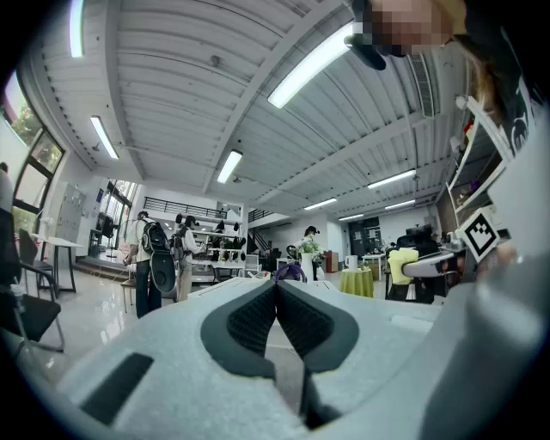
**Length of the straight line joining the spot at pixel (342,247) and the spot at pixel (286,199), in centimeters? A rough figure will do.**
314 cm

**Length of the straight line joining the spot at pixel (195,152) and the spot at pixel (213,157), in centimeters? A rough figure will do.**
44 cm

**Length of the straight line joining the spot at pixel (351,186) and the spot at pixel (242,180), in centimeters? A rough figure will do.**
326 cm

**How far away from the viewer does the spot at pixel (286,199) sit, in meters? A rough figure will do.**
4.66 m

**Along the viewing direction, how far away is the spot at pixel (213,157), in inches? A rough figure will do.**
92 in

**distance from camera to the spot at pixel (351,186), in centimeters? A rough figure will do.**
362 cm

